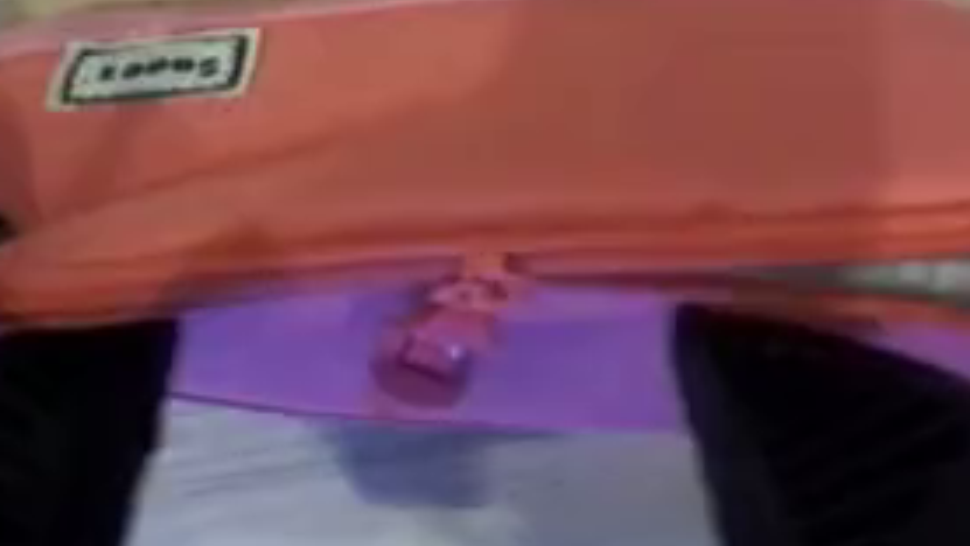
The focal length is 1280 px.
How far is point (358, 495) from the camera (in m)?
0.288
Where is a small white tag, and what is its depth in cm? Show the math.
Position in the image: (197, 64)
Opposite edges: (55, 77), (254, 60)
Apparent size = sqrt((254 - 55)**2 + (77 - 60)**2) = 200 px
Physical size ~ 3.7 cm
Distance = focal length * physical size / apparent size = 1280 * 3.7 / 200 = 23.7 cm
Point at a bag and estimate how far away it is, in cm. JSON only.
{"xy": [421, 180], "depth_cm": 20.1}
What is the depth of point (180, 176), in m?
0.213
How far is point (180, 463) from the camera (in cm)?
29.0
